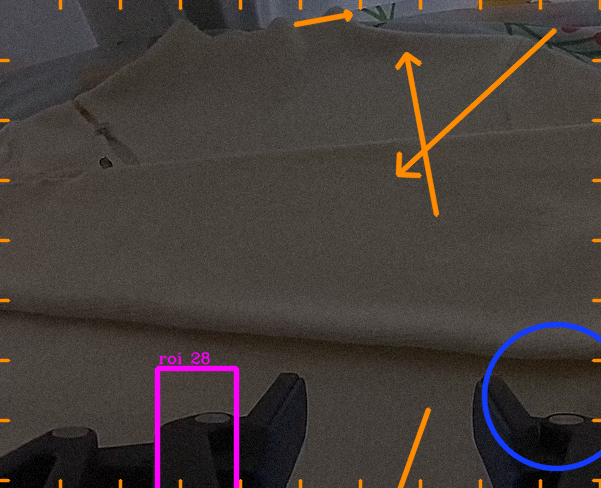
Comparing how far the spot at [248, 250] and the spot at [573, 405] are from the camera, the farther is the spot at [248, 250].
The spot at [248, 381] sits 22 cm from the camera.
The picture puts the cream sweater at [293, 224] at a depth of 27 cm.
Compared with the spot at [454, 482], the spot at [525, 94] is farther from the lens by 11 cm.
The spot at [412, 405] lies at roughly 20 cm from the camera.
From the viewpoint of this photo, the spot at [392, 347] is 22 cm away.
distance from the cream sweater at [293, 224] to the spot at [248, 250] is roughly 2 cm
